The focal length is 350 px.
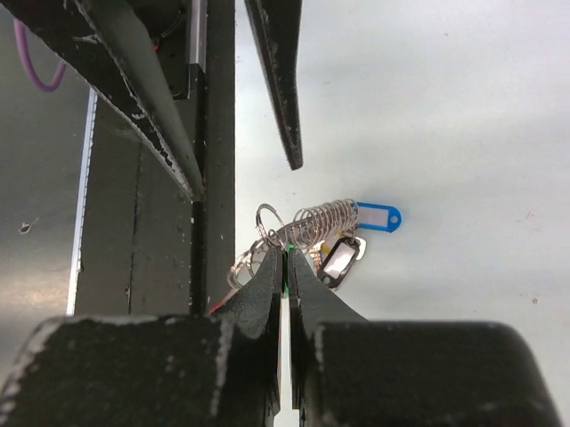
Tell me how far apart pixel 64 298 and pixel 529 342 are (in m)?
0.415

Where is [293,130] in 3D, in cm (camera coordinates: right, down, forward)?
(0.2, -3.1, 12.8)

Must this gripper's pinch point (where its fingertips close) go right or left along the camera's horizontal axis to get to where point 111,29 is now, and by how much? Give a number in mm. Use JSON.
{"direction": "left", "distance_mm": 48}

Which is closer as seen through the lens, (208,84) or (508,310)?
(508,310)

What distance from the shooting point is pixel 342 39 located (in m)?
0.356

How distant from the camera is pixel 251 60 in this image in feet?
1.214

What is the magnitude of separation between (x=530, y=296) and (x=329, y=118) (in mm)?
231

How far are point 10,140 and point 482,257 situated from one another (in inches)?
19.98

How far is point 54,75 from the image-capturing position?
0.406 meters

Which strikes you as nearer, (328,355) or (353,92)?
(328,355)

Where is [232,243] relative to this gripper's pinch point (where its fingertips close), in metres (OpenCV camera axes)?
(-0.053, 0.010, 0.185)

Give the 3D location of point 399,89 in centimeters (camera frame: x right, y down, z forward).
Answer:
(10.6, -12.2, 33.4)

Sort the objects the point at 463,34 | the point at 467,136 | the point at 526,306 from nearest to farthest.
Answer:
the point at 526,306 → the point at 467,136 → the point at 463,34

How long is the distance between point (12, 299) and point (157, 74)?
13.71 inches

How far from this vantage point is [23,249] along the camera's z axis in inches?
14.16

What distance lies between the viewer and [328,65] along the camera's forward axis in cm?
35.2

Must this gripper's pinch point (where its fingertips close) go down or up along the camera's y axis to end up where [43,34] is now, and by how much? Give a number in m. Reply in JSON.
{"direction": "up", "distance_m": 0.064}

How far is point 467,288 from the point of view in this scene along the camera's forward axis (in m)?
0.286

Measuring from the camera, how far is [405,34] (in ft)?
1.135

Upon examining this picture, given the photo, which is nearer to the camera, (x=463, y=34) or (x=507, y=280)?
(x=507, y=280)

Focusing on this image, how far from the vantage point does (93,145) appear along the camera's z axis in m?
0.373

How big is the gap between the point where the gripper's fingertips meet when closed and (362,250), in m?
0.169

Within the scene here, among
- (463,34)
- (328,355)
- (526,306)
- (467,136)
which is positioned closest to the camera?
(328,355)

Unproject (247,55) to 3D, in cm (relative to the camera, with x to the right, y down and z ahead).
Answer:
(-4.5, -17.2, 37.2)

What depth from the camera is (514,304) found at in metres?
0.277

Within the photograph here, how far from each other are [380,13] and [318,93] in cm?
10.9

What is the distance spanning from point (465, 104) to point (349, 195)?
0.450 ft
